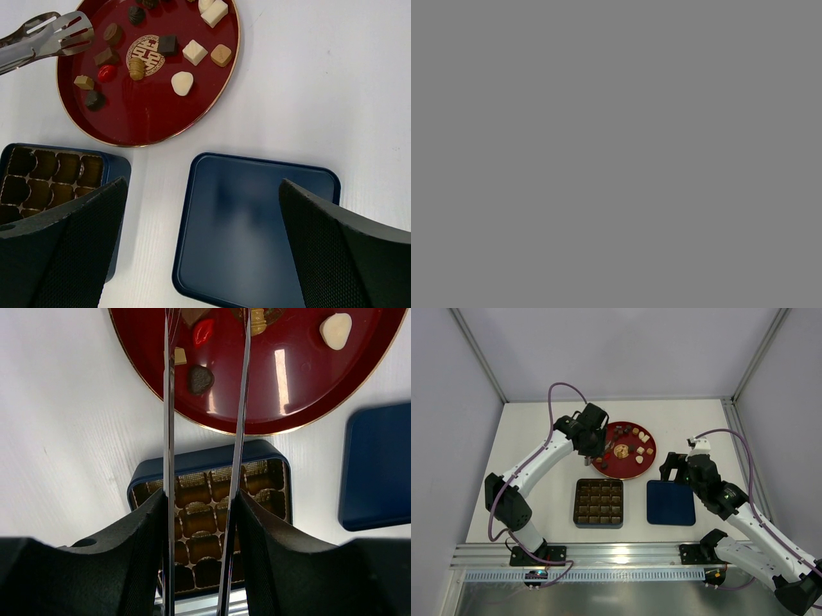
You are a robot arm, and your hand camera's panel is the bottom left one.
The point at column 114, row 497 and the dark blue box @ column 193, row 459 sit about 0.125 m from each other.
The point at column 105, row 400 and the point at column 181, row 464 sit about 0.114 m from each other.
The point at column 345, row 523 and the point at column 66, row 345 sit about 0.435 m from each other.
